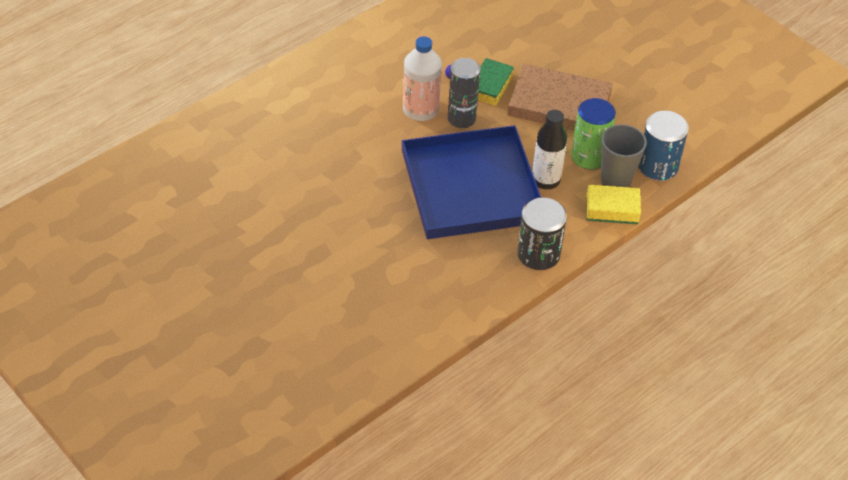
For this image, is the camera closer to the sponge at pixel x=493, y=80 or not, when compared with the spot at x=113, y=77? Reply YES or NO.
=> YES
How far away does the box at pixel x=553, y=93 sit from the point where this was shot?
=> The box at pixel x=553, y=93 sits about 8.8 ft away.
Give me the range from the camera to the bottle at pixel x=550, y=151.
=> Around 8.2 ft.
